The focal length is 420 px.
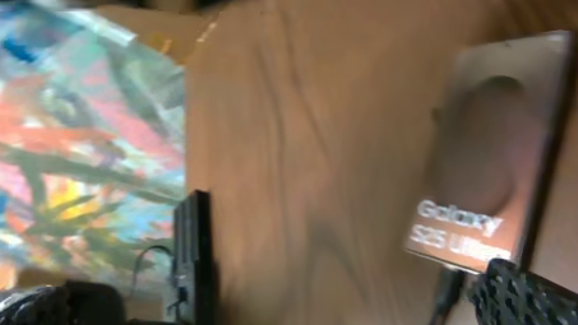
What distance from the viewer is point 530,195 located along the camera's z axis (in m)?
0.26

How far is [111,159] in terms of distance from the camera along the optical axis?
106.9 centimetres

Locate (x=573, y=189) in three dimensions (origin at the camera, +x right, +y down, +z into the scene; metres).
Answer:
(0.165, 0.016, 0.254)

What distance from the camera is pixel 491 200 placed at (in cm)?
27.6

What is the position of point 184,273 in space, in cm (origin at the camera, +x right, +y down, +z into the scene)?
(-12.9, 13.6, 50.0)

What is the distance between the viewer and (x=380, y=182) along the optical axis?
358 millimetres

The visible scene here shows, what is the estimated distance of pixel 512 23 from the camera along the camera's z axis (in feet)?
1.04

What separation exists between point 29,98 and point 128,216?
1.723 feet

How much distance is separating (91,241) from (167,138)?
23.51 inches

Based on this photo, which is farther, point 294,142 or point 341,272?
point 294,142

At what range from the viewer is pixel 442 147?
31.8 cm

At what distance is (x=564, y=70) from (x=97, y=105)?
0.89 m

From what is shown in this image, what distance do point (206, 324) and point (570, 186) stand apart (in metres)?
0.36

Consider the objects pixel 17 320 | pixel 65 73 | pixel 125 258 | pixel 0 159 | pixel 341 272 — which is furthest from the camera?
pixel 125 258

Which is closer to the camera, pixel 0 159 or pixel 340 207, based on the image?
pixel 340 207

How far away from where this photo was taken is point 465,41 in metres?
0.34

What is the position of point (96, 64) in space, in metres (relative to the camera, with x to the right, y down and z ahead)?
(-0.401, -0.204, 0.827)

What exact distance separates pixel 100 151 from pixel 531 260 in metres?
1.01

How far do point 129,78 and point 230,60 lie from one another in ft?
1.08

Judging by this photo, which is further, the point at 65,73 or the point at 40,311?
the point at 65,73

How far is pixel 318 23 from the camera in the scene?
0.51 meters

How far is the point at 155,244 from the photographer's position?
4.737 feet

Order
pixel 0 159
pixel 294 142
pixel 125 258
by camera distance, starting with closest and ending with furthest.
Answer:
1. pixel 294 142
2. pixel 0 159
3. pixel 125 258
